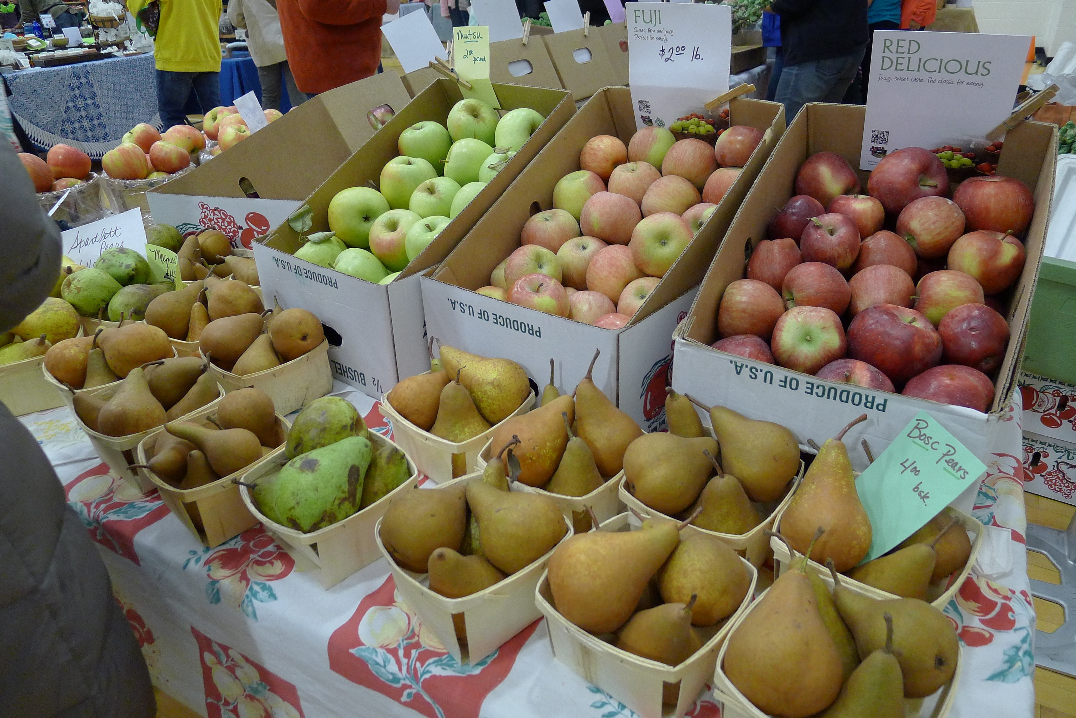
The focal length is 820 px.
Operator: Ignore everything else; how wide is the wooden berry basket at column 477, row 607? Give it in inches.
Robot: 5.7 inches
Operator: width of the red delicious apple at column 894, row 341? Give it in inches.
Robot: 3.6 inches
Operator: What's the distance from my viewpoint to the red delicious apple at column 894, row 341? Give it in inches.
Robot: 29.9 inches
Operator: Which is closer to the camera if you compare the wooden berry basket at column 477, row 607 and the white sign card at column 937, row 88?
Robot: the wooden berry basket
